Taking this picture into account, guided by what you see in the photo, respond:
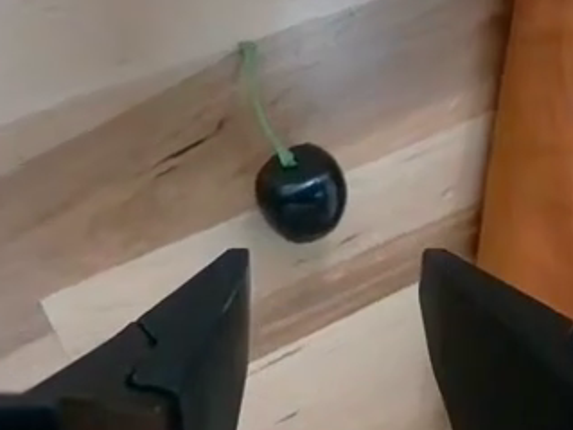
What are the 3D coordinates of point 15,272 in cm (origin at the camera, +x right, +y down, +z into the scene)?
(-6.9, 1.5, 15.0)

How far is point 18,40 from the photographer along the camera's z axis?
0.136 metres

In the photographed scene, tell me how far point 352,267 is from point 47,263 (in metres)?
0.087

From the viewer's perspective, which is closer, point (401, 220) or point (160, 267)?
point (160, 267)

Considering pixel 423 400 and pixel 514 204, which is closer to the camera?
pixel 514 204

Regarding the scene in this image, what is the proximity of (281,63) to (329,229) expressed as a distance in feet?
0.154

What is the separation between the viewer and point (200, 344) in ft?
0.227

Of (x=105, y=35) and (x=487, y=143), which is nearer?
(x=105, y=35)

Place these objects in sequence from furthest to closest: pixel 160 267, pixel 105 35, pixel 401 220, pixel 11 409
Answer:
1. pixel 401 220
2. pixel 160 267
3. pixel 105 35
4. pixel 11 409

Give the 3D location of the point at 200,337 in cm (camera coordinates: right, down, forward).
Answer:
(-1.0, 1.5, 7.1)

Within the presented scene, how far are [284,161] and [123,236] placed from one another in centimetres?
4.8

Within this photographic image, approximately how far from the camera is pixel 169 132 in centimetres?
15.3

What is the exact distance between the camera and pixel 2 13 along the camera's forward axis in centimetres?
13.4

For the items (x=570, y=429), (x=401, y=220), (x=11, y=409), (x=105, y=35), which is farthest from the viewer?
(x=401, y=220)

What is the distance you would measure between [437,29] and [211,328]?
13.0 centimetres

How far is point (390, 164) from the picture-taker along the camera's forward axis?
0.176 metres

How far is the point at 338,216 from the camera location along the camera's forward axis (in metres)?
0.155

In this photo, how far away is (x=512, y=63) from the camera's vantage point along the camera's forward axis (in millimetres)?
173

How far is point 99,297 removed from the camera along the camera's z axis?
158 mm

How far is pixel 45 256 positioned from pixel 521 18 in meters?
0.151

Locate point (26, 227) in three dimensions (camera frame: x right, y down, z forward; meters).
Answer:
(-0.066, 0.003, 0.148)

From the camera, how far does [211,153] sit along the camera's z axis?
0.158m

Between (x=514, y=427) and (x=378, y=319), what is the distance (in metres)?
0.116
